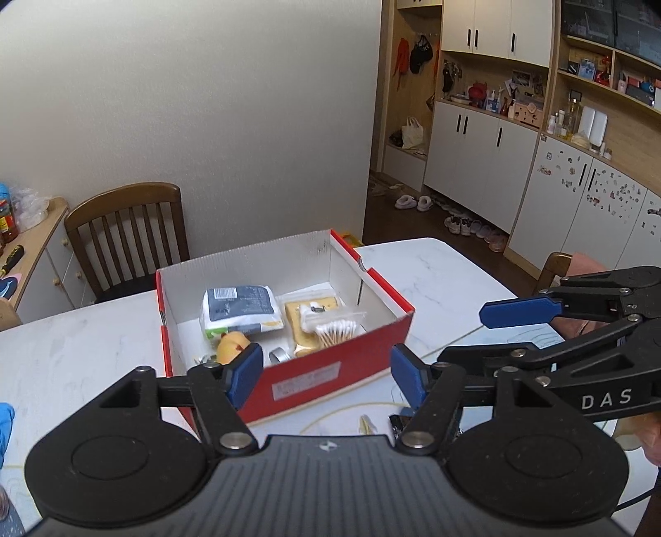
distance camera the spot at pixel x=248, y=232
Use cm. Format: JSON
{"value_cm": 126.6}
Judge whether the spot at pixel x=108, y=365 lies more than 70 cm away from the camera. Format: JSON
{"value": false}
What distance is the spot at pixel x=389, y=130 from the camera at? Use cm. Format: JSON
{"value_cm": 289.4}
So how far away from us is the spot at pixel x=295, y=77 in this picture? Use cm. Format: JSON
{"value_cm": 97.9}
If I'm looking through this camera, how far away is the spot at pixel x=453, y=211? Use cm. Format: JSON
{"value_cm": 244.5}
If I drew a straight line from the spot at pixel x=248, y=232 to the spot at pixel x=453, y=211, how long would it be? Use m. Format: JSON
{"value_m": 1.873}
